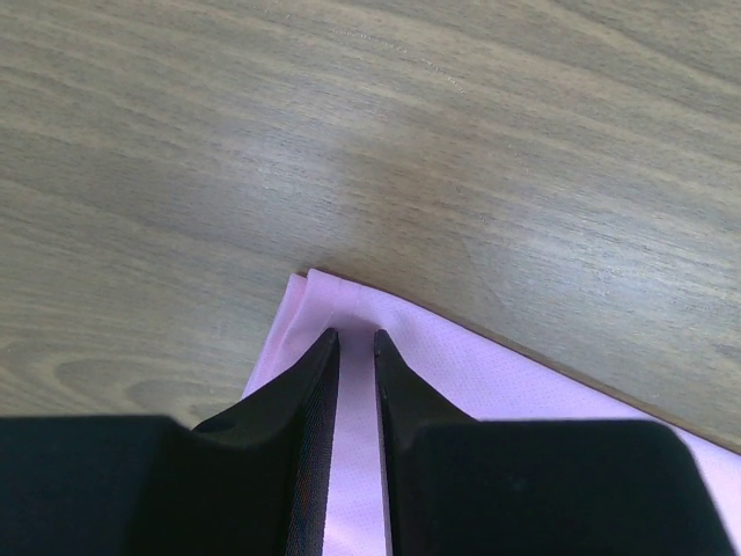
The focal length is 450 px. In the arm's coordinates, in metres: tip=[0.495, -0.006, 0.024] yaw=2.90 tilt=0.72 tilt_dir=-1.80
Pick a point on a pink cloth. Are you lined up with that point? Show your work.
Pink cloth: pixel (490, 381)
Spot straight below the gripper: (354, 339)
Gap right in the image ≈ 0.046 m
Gap up in the image ≈ -0.014 m
Image right, in the arm's axes = (cos(yaw), sin(yaw)) = (cos(2.90), sin(2.90)) = (-0.971, 0.239)
Image up, in the arm's axes = (-sin(yaw), cos(yaw)) = (-0.239, -0.971)
Move = gap right × image right + gap up × image up = 0.046 × (-0.971, 0.239) + (-0.014) × (-0.239, -0.971) = (-0.041, 0.025) m
New position = tip + move = (0.495, -0.006) + (-0.041, 0.025) = (0.454, 0.019) m
Length of the move = √((-0.041)² + 0.025²) = 0.048 m
Lined up (within 0.02 m)? 0.048 ≥ 0.02, so no
